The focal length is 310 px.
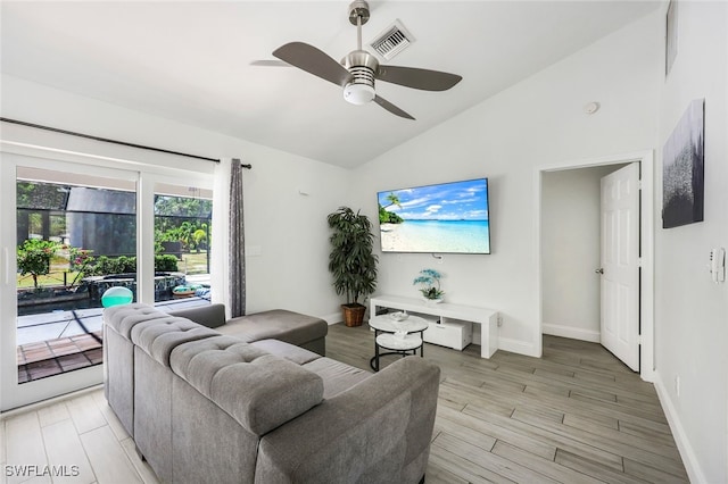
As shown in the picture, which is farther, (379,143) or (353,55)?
(379,143)

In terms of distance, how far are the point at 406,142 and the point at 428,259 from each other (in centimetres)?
173

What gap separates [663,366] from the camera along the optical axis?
8.38 ft

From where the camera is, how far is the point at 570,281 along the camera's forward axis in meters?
4.08

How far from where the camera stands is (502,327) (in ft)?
12.0

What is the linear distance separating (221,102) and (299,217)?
178cm

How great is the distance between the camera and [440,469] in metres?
1.78

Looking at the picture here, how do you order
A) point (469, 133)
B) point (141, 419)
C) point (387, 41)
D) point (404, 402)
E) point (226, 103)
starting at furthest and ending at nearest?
point (469, 133)
point (226, 103)
point (387, 41)
point (141, 419)
point (404, 402)

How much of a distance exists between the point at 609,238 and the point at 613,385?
1660mm

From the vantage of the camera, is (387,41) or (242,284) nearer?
(387,41)

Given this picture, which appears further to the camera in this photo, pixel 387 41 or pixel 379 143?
pixel 379 143

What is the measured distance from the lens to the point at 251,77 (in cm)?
268

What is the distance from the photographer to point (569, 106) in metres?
3.22

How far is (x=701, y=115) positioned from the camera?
1.51 metres

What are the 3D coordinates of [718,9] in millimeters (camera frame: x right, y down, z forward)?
(1593, -1045, 1378)

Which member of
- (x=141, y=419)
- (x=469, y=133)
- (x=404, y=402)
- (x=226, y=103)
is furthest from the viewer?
(x=469, y=133)

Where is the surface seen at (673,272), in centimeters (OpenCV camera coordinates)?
(229, 22, 227)

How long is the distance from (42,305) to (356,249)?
3243mm

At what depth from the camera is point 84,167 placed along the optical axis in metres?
2.68

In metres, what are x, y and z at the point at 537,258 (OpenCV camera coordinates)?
(1.93, 0.18, 3.40)

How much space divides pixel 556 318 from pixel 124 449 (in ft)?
15.4

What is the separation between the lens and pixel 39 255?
247 cm

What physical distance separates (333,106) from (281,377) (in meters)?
2.98
